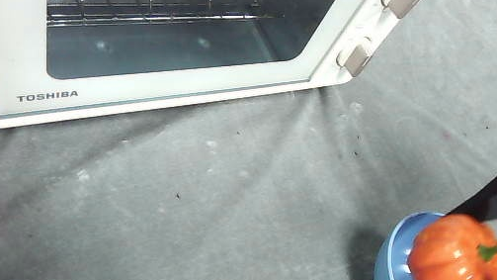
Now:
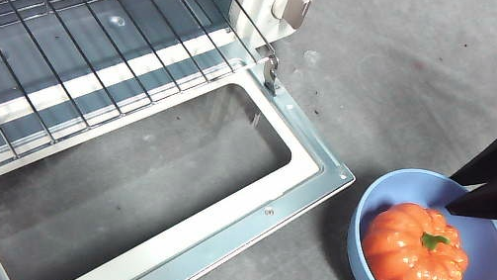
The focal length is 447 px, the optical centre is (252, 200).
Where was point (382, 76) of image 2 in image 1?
[414, 137]
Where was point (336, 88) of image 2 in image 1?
[374, 138]
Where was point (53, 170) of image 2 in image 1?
[129, 152]
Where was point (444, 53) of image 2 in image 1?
[468, 130]
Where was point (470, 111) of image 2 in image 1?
[487, 182]
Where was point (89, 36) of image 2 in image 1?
[178, 48]
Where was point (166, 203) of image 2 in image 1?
[219, 200]
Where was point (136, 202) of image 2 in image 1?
[194, 194]
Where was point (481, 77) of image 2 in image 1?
out of view
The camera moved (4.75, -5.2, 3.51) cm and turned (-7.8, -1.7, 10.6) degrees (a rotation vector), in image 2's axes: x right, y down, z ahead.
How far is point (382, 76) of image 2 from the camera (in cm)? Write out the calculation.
Match in image 1: (414, 137)
Lens distortion: small
Without the rotation = (414, 137) rotated by (7.8, 1.7, -10.6) degrees = (414, 41)
Parallax in y = 41 - 76 = -35 px
Pixels from centre = 41 - 200 = -159 px
Depth = (focal length · move down - pixels from centre · move ahead) / parallax = (447 · (-5.2) - (-159) · 3.51) / (-35) = (-2324.4 - (-558.09)) / (-35) = -1766.31 / (-35) = 50.5 cm
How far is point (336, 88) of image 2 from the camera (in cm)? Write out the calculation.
Match in image 1: (374, 138)
Lens distortion: small
Without the rotation = (374, 138) rotated by (7.8, 1.7, -10.6) degrees = (373, 50)
Parallax in y = 50 - 88 = -38 px
Pixels from centre = 50 - 200 = -150 px
Depth = (focal length · move down - pixels from centre · move ahead) / parallax = (447 · (-5.2) - (-150) · 3.51) / (-38) = (-2324.4 - (-526.5)) / (-38) = -1797.9 / (-38) = 47.3 cm
